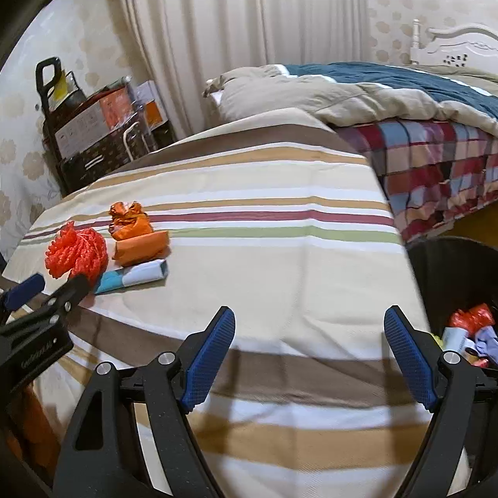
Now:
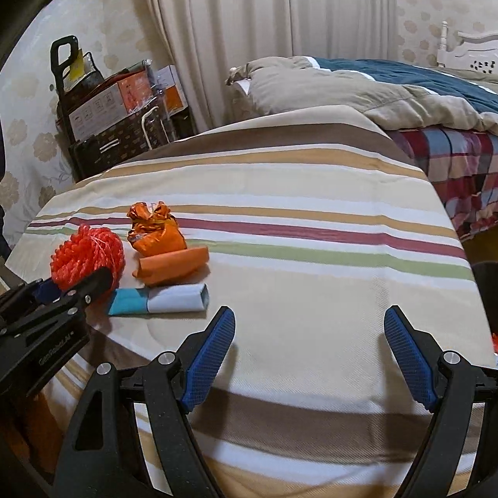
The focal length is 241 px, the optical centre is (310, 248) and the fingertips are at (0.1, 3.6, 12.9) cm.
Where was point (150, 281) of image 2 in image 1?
[124, 260]
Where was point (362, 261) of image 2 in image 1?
[291, 232]
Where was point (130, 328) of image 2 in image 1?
[109, 301]
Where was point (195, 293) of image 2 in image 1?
[156, 265]
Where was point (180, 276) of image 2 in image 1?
[147, 257]
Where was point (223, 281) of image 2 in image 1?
[182, 259]
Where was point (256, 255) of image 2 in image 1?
[208, 236]
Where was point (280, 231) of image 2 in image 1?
[230, 216]
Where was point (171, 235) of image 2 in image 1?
[142, 226]
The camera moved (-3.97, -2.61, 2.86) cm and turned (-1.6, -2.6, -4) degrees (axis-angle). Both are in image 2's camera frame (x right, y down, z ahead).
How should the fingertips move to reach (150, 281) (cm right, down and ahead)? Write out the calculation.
Same point in image 1: (124, 260)
Lens distortion: too large to triangulate
Depth ≈ 12.9 cm
Right of the camera ≈ -10.3 cm
Down from the camera ≈ 2.1 cm
Offset = (right, down, depth) - fingertips = (-10.3, 2.1, 12.9) - (0.1, 3.6, 12.9) = (-10.4, -1.5, 0.0) cm
Between the fingers? no
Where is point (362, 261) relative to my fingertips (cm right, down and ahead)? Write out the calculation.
Same point in image 1: (291, 232)
Lens distortion: small
Without the rotation = (291, 232) rotated by (1.6, 2.6, 4) degrees = (303, 224)
Shift in x = 303 - 362 = -59 px
Pixels from centre = 303 - 310 = -7 px
Depth = (focal length × move right - pixels from centre × move ahead) / shift = (241 × (-3.97) - (-7) × 2.86) / (-59) = (-956.77 - (-20.02)) / (-59) = -936.75 / (-59) = 15.9 cm
Right of the camera = (x - centre x) × depth / focal length = (362 - 310) × 15.9 / 241 = 3.4 cm
Down from the camera = (y - centre y) × depth / focal length = (261 - 248) × 15.9 / 241 = 0.9 cm
Offset = (right, down, depth) - fingertips = (3.4, 0.9, 15.9) - (0.1, 3.6, 12.9) = (3.3, -2.7, 3.0) cm
Between the fingers? no
